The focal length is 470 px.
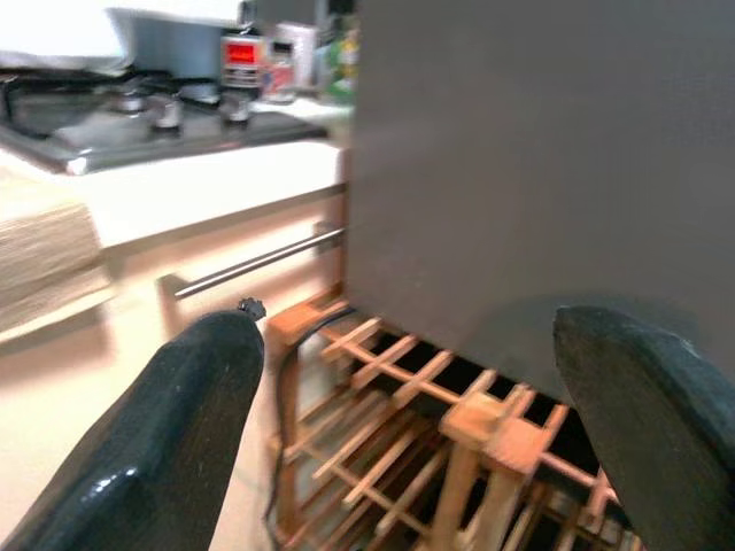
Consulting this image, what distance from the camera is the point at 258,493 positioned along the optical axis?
23.08 inches

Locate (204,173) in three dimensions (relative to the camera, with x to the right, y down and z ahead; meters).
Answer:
(-0.124, -0.077, 0.350)

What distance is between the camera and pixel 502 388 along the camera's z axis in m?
0.432

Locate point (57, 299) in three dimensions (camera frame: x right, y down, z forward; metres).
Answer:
(-0.188, 0.013, 0.280)

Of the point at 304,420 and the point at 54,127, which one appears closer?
the point at 54,127

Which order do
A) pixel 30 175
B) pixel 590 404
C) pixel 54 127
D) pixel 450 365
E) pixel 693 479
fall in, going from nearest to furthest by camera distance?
1. pixel 693 479
2. pixel 590 404
3. pixel 30 175
4. pixel 54 127
5. pixel 450 365

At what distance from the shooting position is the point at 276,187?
1.314 ft

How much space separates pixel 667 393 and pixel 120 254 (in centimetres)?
33.6

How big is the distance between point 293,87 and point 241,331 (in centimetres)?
75.4

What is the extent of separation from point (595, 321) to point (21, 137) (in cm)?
43.9

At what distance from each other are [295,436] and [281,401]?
6.5 centimetres

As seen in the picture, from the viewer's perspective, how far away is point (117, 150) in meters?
0.341

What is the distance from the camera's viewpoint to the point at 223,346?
0.079 m

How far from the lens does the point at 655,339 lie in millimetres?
75

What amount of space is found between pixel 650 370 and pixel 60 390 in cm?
36.8

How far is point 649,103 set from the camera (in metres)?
0.297

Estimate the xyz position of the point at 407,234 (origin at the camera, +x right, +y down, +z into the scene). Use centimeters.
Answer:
(3.6, -4.0, 44.8)

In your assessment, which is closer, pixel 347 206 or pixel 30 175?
pixel 30 175

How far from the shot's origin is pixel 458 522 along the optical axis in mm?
421

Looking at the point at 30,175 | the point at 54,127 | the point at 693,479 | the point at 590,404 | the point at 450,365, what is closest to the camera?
the point at 693,479

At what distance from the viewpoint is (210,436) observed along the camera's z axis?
0.071 meters

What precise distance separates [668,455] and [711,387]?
0.011m
